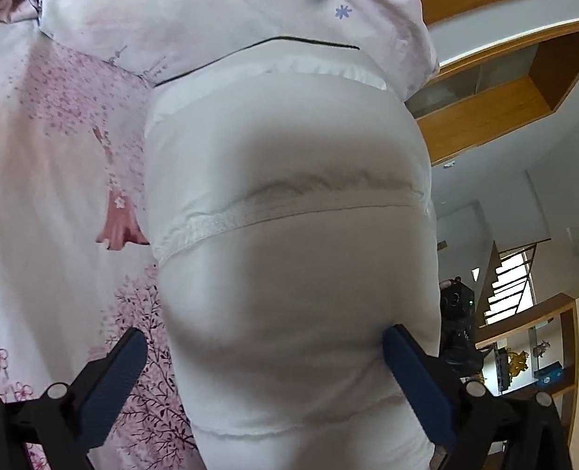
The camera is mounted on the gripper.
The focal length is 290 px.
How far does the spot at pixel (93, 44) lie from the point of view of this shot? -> Looks like 17.0 centimeters.
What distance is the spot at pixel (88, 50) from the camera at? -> The spot at pixel (88, 50) sits about 17.3 centimeters away.
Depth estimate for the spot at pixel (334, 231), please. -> It's about 11.2 centimeters away.
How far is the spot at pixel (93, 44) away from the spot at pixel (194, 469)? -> They're about 35.1 centimeters apart.
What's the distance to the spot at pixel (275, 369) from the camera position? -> Looks like 10.0 centimeters.
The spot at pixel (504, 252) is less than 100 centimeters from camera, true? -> No
